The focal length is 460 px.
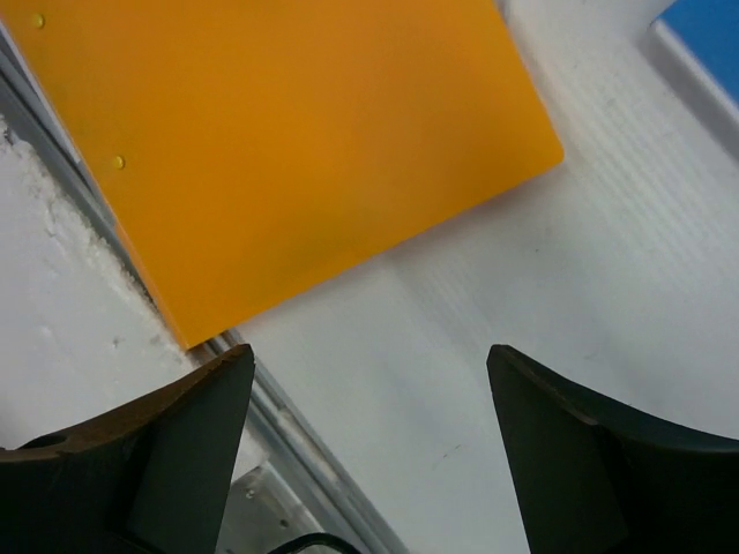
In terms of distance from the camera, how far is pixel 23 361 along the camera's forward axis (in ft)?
1.112

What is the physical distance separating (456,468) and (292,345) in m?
0.115

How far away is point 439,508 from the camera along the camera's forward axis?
26.0 cm

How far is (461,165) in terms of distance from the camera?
0.197 metres

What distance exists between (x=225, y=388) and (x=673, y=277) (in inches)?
7.25

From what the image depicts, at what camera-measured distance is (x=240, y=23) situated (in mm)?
214

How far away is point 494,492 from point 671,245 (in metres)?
0.154

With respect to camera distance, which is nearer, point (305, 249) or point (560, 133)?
point (560, 133)

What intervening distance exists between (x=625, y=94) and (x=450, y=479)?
0.208 meters

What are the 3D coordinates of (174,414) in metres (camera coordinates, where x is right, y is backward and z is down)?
(-0.040, -0.090, 0.027)

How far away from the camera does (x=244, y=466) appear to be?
29.1 cm

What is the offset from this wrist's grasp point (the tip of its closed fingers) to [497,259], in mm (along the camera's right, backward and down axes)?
(59, -65, -33)

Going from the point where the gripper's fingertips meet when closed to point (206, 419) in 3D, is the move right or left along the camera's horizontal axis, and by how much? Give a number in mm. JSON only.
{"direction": "left", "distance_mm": 38}

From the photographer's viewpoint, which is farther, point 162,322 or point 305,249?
point 162,322

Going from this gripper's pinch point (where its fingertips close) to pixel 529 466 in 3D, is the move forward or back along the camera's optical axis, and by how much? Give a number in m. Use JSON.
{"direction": "back", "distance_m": 0.037}

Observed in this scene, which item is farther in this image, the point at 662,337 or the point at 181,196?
the point at 181,196

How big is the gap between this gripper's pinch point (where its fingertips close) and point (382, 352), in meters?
0.099

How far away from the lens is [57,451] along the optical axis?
2.52 inches

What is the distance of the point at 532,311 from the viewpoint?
0.703 ft

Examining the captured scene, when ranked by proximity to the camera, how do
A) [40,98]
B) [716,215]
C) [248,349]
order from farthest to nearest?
1. [40,98]
2. [716,215]
3. [248,349]

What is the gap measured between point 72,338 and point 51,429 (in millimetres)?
92

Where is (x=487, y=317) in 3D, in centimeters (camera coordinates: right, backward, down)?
(5.5, -22.2, 1.8)

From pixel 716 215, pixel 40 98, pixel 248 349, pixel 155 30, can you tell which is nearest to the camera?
pixel 248 349

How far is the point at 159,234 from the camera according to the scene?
0.258 meters

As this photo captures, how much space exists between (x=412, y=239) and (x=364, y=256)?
0.026 m

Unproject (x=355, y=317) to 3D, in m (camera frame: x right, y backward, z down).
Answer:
(-0.011, -0.246, 0.020)

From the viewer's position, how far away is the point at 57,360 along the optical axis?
12.86 inches
